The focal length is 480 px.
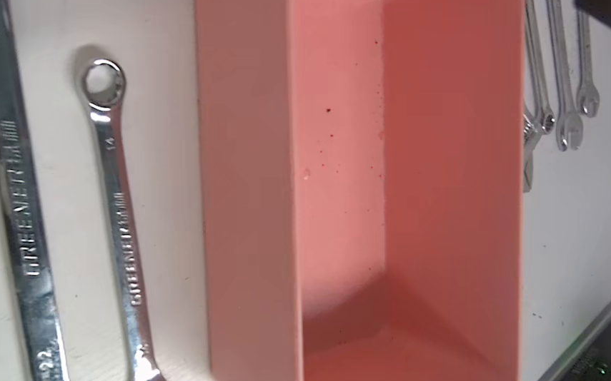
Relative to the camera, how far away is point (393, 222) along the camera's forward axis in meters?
0.33

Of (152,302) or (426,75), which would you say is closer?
(152,302)

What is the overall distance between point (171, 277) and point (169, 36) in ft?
0.37

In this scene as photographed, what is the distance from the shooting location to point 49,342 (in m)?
0.19

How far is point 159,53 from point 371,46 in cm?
14.6

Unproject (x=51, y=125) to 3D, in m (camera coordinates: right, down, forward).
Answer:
(-0.112, -0.027, 0.193)

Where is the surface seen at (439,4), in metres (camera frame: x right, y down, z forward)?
(0.072, -0.100, 0.299)

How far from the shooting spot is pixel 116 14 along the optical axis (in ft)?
0.69

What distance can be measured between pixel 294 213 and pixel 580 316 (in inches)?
17.48

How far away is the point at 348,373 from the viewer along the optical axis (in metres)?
0.29

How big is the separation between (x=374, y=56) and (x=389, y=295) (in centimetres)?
14.7

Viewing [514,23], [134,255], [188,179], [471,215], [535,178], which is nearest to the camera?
[134,255]

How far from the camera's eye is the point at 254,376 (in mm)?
215

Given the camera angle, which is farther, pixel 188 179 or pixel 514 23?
pixel 514 23

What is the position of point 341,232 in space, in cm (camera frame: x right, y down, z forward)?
(1.9, 2.5, 30.9)

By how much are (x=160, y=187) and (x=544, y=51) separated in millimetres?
371

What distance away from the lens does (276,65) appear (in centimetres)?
18.4

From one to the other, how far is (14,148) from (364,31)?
218mm

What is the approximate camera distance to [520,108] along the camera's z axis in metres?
0.27

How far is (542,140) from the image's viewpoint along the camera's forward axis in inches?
18.28

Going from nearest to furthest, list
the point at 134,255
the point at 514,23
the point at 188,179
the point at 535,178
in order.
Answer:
the point at 134,255
the point at 188,179
the point at 514,23
the point at 535,178

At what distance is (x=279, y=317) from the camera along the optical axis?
19.5 cm
